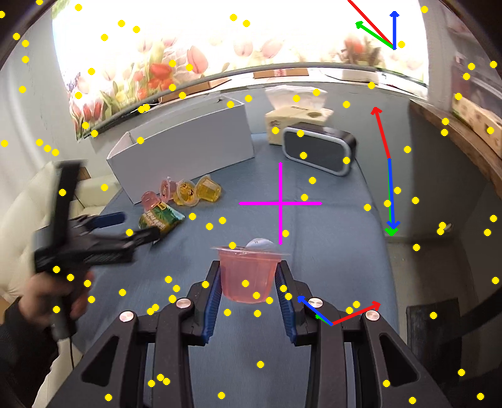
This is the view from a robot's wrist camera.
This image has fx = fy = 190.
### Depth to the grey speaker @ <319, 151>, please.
Approximately 0.305 m

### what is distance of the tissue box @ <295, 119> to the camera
Approximately 0.349 m

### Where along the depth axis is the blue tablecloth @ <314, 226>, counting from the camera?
Approximately 0.243 m

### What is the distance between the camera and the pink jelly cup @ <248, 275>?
Approximately 0.099 m

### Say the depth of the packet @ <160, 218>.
Approximately 0.293 m

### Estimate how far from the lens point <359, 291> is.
Approximately 0.170 m

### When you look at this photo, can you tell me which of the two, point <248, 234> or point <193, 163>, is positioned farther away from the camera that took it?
Point <193, 163>

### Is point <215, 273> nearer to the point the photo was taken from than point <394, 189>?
Yep

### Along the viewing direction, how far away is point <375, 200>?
Approximately 0.662 m

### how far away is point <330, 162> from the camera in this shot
Approximately 0.300 m

